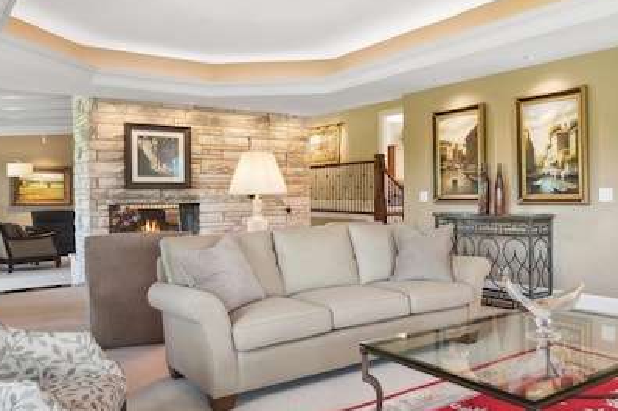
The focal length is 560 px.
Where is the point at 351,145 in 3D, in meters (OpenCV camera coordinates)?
(0.83, -1.14, 10.61)

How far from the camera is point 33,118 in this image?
10831mm

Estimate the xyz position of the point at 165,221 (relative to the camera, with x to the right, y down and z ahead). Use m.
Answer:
(-1.90, 0.21, 7.86)

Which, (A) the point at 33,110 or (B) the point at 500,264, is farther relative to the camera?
(A) the point at 33,110

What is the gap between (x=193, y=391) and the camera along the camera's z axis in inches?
130

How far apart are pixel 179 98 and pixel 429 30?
3451 mm

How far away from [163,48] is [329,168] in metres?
4.86

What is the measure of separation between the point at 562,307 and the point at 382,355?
2.91ft

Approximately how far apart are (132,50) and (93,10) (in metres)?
1.41

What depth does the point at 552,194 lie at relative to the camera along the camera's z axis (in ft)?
17.4

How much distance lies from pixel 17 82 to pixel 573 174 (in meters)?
5.91

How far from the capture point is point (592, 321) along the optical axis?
9.58 ft

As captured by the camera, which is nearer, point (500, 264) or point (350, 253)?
point (350, 253)

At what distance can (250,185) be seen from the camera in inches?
187

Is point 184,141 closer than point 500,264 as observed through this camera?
No

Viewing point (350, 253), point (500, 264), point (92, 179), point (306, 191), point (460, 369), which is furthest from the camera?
point (306, 191)

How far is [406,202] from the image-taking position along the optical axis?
278 inches

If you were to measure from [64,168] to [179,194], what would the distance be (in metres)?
7.49

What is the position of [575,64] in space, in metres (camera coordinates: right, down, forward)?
(2.52, -1.34, 5.07)

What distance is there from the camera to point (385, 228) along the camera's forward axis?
4371 mm

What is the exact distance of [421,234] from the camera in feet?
13.9

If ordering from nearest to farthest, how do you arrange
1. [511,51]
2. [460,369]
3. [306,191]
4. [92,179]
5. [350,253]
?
1. [460,369]
2. [350,253]
3. [511,51]
4. [92,179]
5. [306,191]

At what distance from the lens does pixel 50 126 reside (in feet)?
37.7
